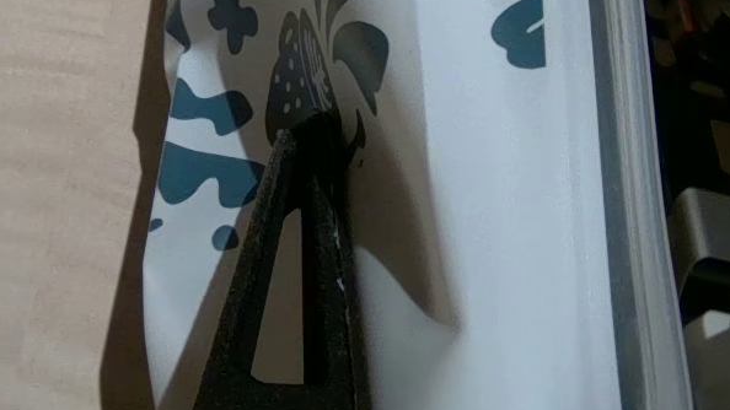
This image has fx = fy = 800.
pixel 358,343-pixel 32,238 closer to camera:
Pixel 358,343
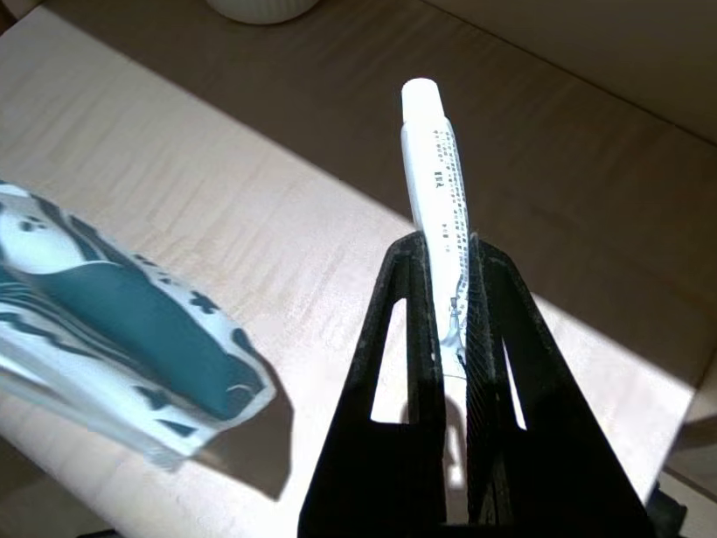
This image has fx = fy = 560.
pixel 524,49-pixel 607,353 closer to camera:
Pixel 607,353
